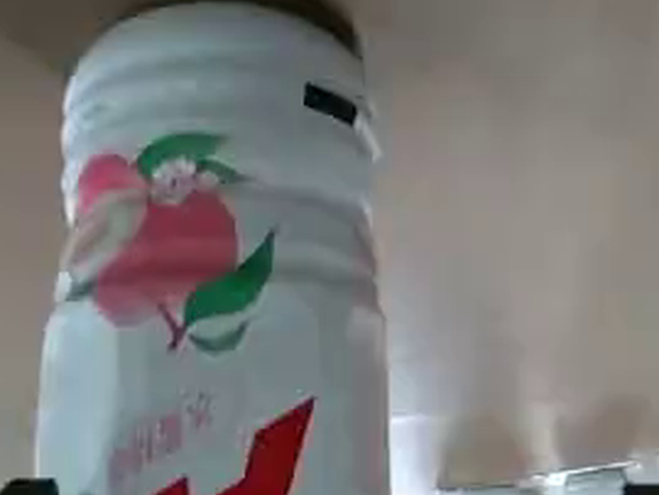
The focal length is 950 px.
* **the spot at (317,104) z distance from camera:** 180 mm
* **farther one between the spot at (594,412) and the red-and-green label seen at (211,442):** the spot at (594,412)
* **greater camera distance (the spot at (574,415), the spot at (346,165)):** the spot at (574,415)
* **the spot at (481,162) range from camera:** 258 mm
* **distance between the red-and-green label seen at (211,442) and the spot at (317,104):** 66 mm
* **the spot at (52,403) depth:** 168 mm
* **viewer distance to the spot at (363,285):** 178 mm
